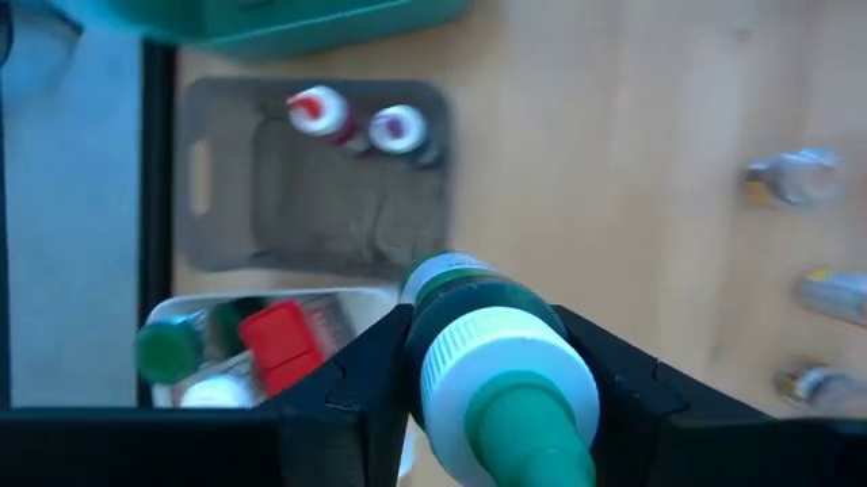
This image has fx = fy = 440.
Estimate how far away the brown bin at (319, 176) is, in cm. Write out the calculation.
Real size ≈ 25.1 cm
Opposite edges: (175, 175), (450, 181)
Size in the image = sqrt((450 - 175)^2 + (181 - 175)^2) = 275 px
Depth = focal length * real size / size in the image = 440 * 25.1 / 275 = 40.2 cm
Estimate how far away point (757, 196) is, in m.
0.326
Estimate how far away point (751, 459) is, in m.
0.043
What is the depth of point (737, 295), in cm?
34.6
